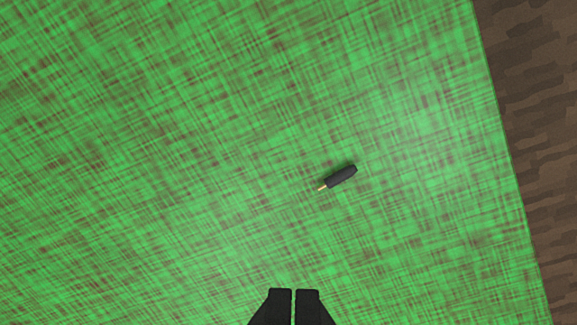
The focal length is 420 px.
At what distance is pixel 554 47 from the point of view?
3.192ft

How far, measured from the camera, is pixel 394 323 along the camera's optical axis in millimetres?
496

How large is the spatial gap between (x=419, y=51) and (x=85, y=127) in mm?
313

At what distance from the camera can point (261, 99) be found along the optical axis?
0.373 meters

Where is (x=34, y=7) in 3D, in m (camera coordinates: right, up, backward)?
(-0.212, 0.129, -0.347)

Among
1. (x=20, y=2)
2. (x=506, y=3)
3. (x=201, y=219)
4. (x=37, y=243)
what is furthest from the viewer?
(x=506, y=3)

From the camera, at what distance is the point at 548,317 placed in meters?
0.476

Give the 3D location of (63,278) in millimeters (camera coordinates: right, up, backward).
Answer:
(-267, -137, -494)

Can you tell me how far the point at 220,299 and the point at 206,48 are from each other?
11.60 inches

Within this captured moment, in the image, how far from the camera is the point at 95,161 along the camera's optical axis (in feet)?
1.359

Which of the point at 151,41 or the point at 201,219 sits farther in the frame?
the point at 201,219

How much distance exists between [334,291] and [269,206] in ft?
0.443

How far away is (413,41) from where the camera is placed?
342 millimetres

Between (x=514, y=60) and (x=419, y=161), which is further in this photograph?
(x=514, y=60)

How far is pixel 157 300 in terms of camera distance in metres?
0.501

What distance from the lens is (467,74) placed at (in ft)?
1.154

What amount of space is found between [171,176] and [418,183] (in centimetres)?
24.4
